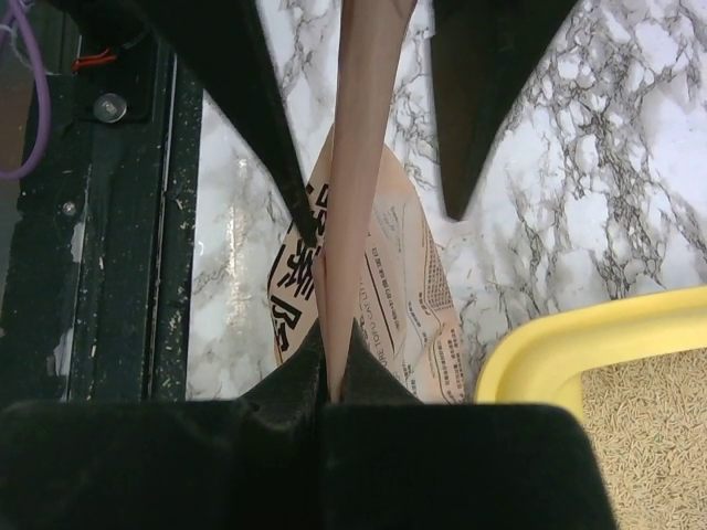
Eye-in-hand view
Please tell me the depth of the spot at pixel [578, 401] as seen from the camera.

~282 millimeters

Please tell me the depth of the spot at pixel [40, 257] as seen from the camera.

~377 millimeters

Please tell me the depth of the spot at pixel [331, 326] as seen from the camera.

~102 millimeters

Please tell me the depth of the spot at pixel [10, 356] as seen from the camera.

~359 millimeters

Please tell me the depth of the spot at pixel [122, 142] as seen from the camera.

~403 millimeters

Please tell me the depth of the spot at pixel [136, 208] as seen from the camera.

~391 millimeters

